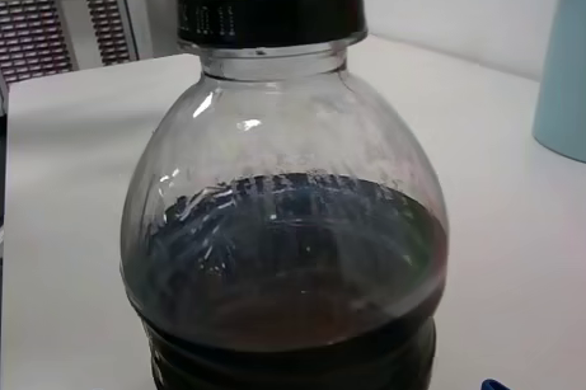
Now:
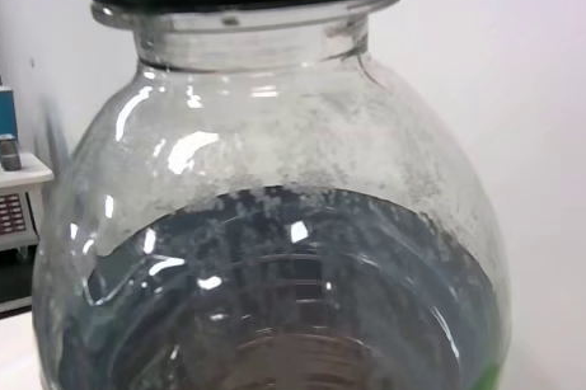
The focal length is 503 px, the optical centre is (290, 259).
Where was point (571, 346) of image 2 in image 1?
out of view
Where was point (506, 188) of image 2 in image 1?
out of view
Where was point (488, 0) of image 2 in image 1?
out of view
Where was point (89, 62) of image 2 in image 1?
out of view
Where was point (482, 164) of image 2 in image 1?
out of view
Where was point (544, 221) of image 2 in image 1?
out of view
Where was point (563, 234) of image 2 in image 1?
out of view
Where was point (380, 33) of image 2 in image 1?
out of view
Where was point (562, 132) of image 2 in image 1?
out of view
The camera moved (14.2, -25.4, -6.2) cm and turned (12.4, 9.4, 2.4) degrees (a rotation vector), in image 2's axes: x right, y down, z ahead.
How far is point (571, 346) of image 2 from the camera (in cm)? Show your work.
Match in image 1: out of view, so can't triangulate
Estimated depth ≈ 42.0 cm
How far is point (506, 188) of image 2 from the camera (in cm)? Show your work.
Match in image 1: out of view, so can't triangulate
Estimated depth ≈ 43.4 cm
